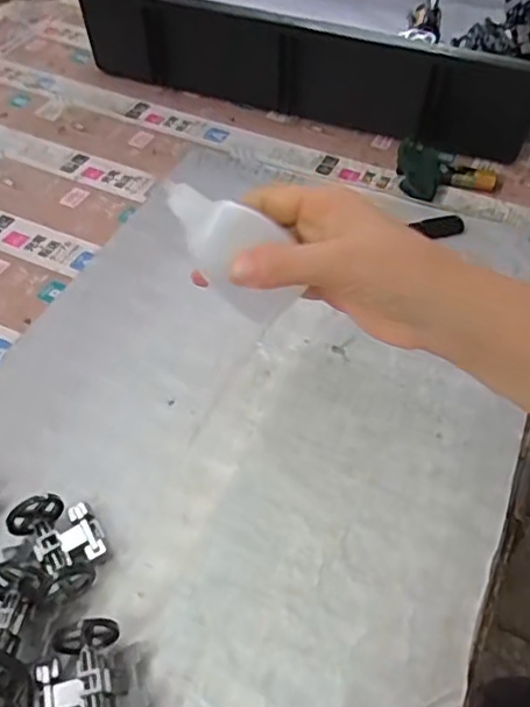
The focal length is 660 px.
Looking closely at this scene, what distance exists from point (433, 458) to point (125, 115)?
0.426 m

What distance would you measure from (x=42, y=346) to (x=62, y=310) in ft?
0.116

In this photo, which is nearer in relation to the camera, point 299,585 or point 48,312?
point 299,585

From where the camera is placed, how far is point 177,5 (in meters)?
0.546

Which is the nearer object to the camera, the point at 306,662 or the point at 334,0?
the point at 306,662

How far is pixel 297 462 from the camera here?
0.364 metres

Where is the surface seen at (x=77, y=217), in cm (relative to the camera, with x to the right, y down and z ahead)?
(-14.4, -10.5, 50.7)

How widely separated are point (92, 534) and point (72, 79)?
1.594ft

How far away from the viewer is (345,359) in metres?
0.415

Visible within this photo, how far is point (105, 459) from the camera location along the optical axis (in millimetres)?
362

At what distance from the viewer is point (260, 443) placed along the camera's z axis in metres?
0.371

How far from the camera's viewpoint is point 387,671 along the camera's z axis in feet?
0.950

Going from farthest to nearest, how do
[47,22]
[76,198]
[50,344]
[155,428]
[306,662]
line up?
[47,22]
[76,198]
[50,344]
[155,428]
[306,662]

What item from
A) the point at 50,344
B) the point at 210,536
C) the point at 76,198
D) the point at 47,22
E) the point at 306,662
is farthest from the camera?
the point at 47,22

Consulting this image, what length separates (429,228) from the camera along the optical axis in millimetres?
496

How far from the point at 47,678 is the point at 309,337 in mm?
242

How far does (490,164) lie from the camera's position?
0.549m

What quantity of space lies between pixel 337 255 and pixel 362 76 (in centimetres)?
29.9

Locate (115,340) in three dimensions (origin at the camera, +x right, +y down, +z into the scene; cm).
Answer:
(-9.6, -0.8, 42.3)

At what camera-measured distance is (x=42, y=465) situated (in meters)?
0.358

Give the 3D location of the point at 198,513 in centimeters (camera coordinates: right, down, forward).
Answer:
(-3.5, 8.3, 34.1)

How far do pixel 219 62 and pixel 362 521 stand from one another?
431 mm

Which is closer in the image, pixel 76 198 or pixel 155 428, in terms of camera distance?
pixel 155 428
